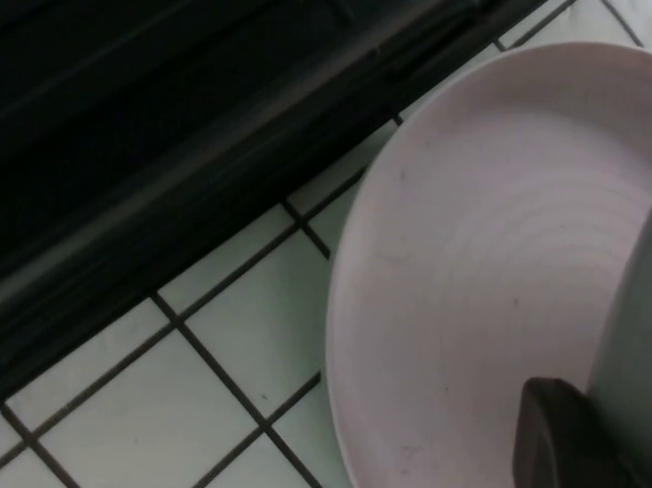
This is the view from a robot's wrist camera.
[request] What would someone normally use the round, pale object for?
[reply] It is normally used for holding or serving food.
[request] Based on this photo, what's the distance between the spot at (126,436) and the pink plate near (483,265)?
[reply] 160 mm
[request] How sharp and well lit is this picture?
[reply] Dim and slightly blurry
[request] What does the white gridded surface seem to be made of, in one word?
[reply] Tile
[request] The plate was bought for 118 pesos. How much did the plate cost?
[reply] 118 pesos
